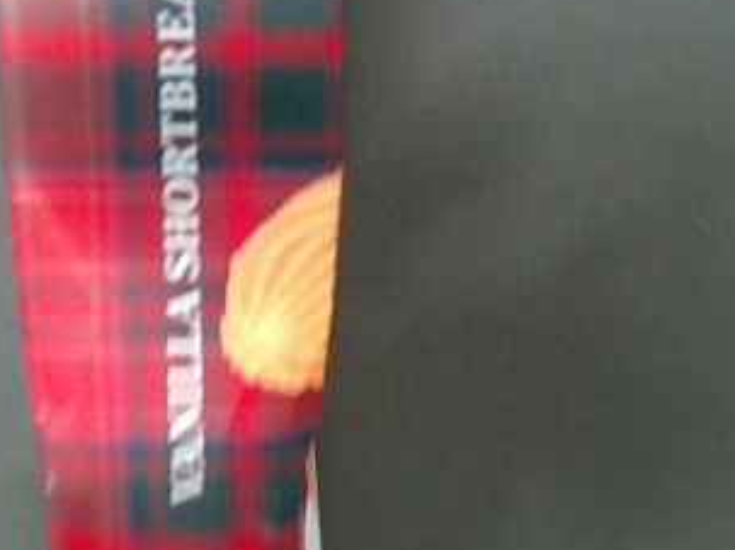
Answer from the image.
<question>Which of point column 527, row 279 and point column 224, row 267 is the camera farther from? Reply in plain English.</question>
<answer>Comparing point column 224, row 267 and point column 527, row 279, the more distant object is point column 527, row 279.</answer>
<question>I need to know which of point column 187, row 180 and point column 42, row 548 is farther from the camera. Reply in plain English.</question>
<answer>Comparing how far point column 187, row 180 and point column 42, row 548 are from the camera, the farther is point column 42, row 548.</answer>
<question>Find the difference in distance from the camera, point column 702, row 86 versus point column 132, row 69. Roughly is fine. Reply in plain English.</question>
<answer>The front-to-back separation from point column 132, row 69 back to point column 702, row 86 is 11 centimetres.</answer>
